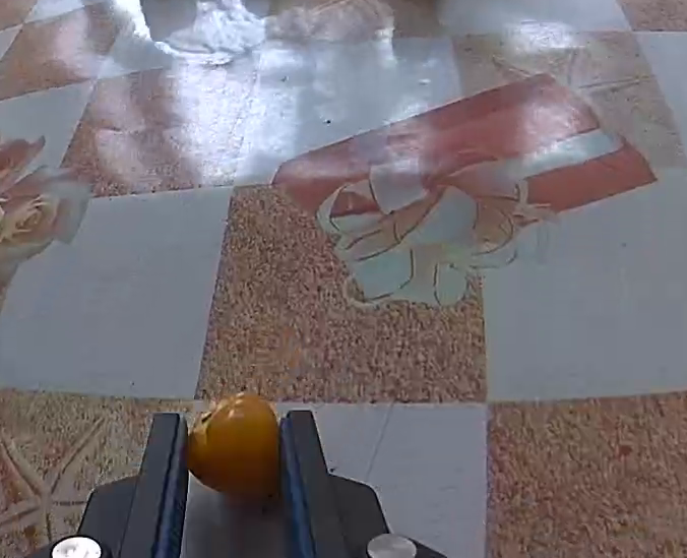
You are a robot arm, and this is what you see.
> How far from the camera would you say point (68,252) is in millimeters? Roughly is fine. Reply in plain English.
169 mm, roughly.
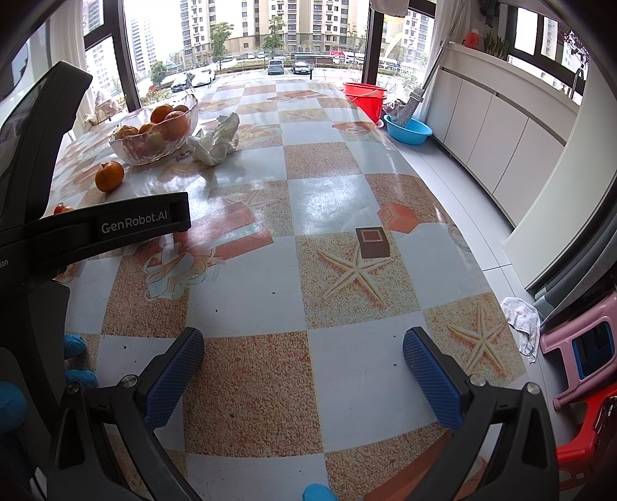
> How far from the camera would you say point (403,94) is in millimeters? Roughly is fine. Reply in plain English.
1438 mm, roughly.
